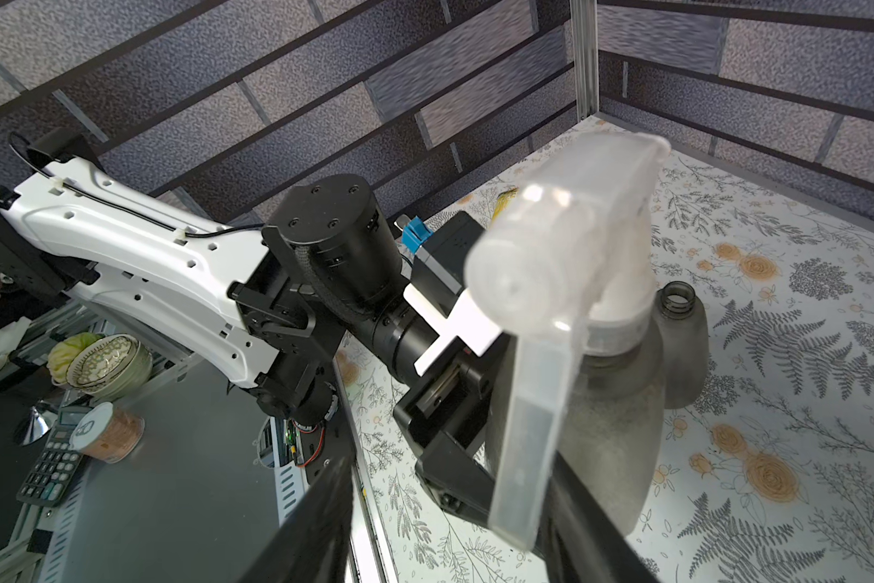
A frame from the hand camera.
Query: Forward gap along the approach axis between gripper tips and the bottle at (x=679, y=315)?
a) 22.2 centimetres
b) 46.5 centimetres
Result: a
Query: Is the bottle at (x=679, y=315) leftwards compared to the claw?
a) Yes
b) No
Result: b
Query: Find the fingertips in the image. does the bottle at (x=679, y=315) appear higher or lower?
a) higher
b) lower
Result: a
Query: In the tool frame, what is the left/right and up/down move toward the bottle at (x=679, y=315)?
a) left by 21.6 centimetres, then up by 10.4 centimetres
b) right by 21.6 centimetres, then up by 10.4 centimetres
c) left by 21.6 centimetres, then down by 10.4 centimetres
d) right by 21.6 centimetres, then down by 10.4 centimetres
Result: d
